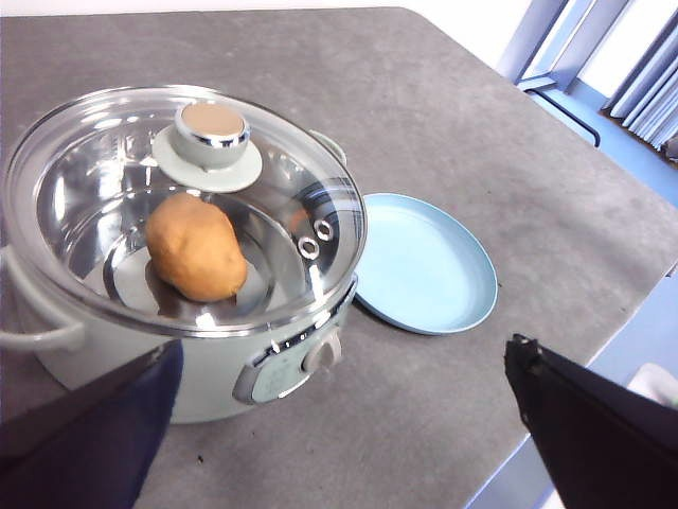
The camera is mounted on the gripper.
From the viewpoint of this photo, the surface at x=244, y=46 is 77.6 cm away.
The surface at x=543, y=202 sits 74.7 cm from the camera.
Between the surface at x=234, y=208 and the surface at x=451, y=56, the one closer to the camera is the surface at x=234, y=208.
